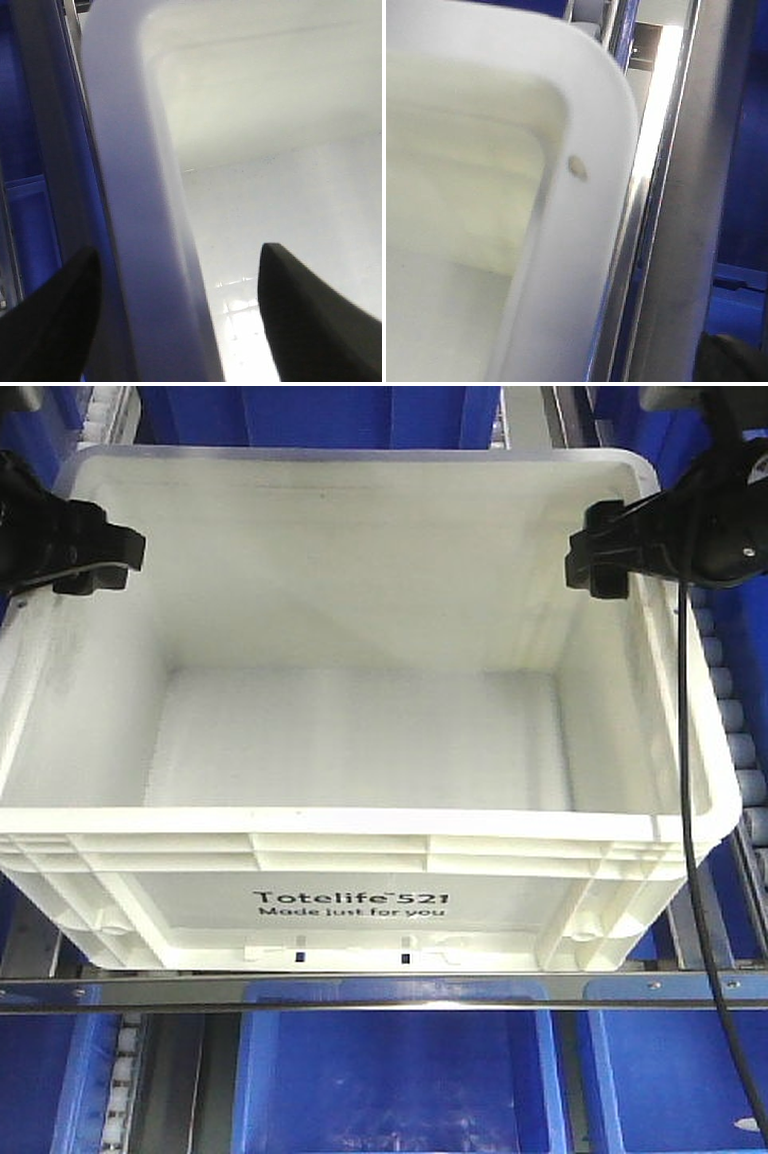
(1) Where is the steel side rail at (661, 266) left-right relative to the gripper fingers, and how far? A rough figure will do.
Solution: Right by 77mm
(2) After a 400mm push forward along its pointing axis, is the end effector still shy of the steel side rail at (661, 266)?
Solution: No
